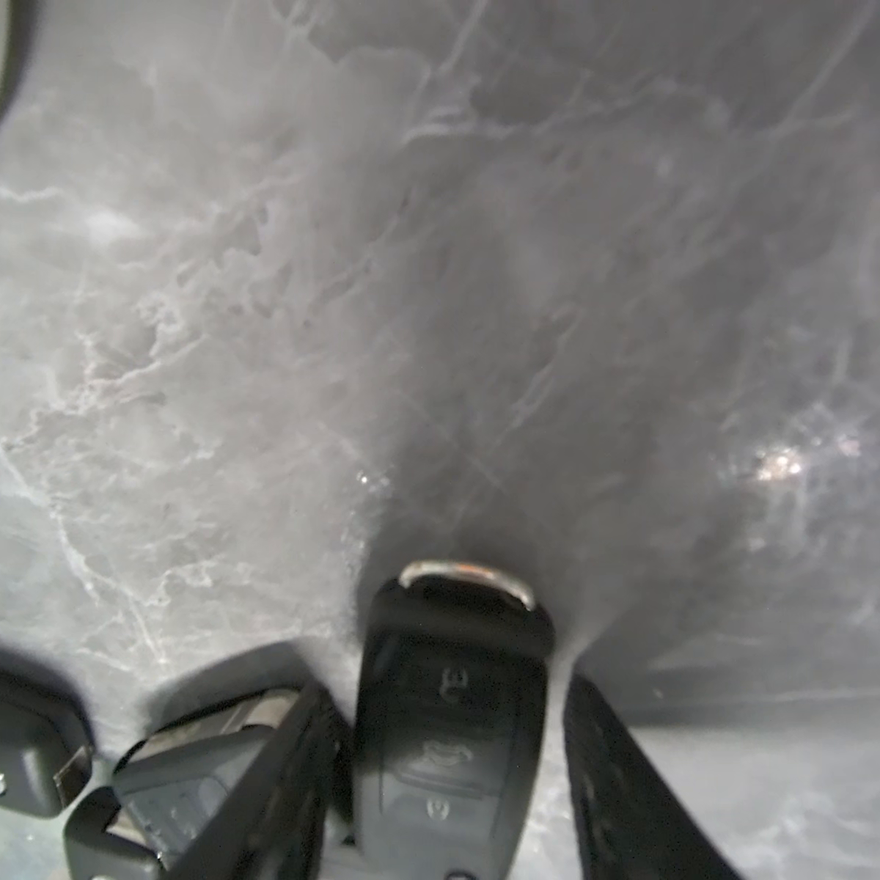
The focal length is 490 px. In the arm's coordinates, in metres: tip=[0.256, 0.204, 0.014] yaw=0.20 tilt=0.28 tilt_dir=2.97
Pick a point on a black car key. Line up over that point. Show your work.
Black car key: pixel (452, 688)
Spot straight below the gripper: (434, 710)
Gap right in the image ~ 0.005 m
Gap up in the image ~ 0.016 m
Image right, in the arm's axes = (cos(yaw), sin(yaw)) = (cos(0.20), sin(0.20)) = (0.980, 0.199)
Image up, in the arm's axes = (-sin(yaw), cos(yaw)) = (-0.199, 0.980)
Move = gap right * image right + gap up * image up = 0.005 * (0.980, 0.199) + 0.016 * (-0.199, 0.980) = (0.002, 0.017) m
Target = tip + move = (0.256, 0.204) + (0.002, 0.017) = (0.258, 0.221) m
Distance to move = sqrt(0.002**2 + 0.017**2) = 0.017 m
Lined up to begin with (within 0.02 m)? 0.017 < 0.02, so yes
